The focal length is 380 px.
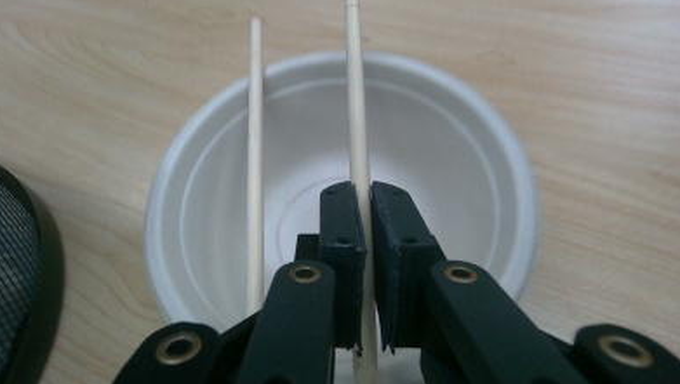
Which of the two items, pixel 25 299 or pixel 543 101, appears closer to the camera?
pixel 25 299

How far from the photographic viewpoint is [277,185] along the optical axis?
18.7 cm

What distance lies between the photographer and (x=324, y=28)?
0.24m

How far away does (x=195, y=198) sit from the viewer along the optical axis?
0.15 m

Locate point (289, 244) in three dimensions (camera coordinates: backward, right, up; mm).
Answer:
(-175, -24, -24)

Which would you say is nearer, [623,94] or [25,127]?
[623,94]

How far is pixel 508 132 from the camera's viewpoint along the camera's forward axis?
13.6 cm

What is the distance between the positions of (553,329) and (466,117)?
8.8cm

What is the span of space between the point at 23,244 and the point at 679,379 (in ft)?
0.68

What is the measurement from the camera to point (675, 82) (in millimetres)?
199

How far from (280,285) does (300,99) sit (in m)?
0.12

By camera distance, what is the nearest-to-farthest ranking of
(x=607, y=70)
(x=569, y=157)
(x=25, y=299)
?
(x=25, y=299), (x=569, y=157), (x=607, y=70)

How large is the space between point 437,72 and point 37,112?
24.2 cm

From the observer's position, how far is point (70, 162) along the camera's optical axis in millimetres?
208

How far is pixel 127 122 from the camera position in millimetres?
219

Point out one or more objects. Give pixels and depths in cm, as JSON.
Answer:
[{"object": "white bowl", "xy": [447, 164], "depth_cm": 16.2}]

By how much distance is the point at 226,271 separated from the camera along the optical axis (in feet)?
0.53

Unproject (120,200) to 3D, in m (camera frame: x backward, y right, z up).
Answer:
(-0.193, -0.114, -0.004)
